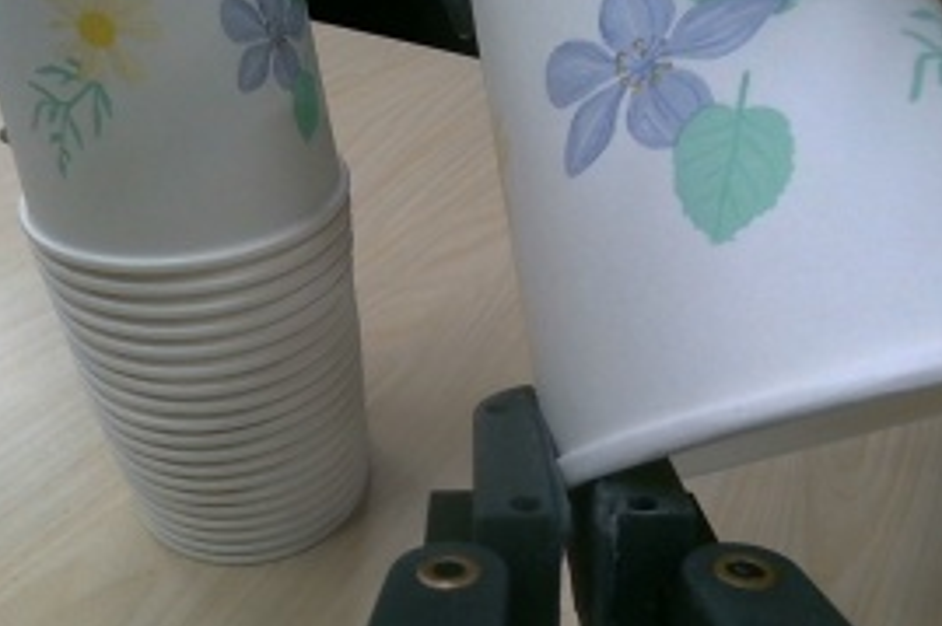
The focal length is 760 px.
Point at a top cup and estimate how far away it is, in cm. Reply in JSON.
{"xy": [155, 78], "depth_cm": 13.4}
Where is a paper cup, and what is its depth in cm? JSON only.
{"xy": [803, 271], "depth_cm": 7.8}
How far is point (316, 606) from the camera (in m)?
0.21
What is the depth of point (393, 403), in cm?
27.3
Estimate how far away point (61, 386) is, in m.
0.27
